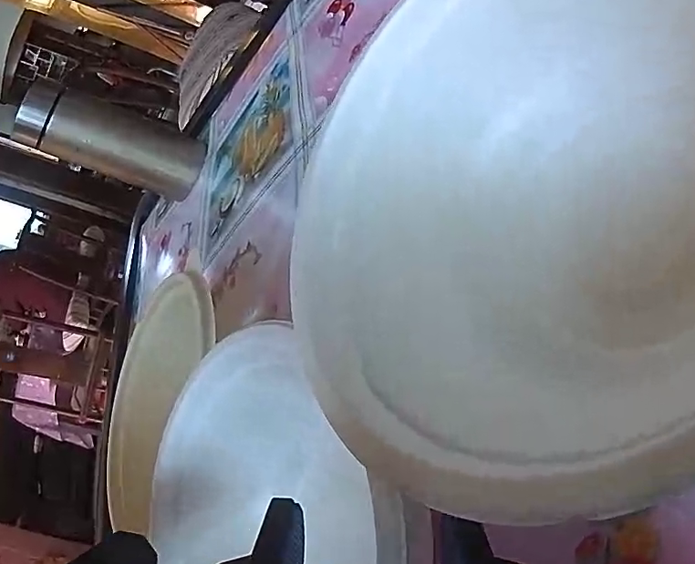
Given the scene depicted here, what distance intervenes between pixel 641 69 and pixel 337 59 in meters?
0.236

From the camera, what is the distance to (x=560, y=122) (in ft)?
0.480

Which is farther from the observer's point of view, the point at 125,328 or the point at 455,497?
the point at 125,328

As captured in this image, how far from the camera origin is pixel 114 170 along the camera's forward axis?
49.6 cm

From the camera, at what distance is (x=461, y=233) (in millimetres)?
151

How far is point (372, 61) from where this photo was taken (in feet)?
0.513

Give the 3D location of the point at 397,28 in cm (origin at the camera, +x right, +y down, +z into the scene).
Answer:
(1.4, -7.4, 15.2)

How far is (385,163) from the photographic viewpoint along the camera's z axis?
0.157 metres

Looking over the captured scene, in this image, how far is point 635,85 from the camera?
0.129 metres

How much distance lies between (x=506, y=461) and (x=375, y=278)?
0.220 feet

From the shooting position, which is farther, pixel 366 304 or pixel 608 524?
pixel 366 304

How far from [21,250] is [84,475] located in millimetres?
1887

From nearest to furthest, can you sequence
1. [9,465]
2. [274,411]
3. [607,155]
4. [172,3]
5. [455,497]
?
[455,497] → [607,155] → [274,411] → [172,3] → [9,465]

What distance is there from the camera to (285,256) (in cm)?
29.4

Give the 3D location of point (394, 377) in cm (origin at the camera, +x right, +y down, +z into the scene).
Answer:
(1.0, 2.1, 12.2)

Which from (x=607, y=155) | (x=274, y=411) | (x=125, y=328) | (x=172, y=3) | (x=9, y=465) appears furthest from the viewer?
(x=9, y=465)

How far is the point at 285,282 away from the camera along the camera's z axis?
0.931 ft

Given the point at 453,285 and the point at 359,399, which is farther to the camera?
the point at 453,285

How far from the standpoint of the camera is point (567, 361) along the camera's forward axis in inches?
4.85

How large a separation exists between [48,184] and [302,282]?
441.3cm

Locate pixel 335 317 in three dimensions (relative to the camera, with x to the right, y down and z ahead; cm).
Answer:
(-0.3, 0.9, 13.6)

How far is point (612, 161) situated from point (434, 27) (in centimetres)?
6.2
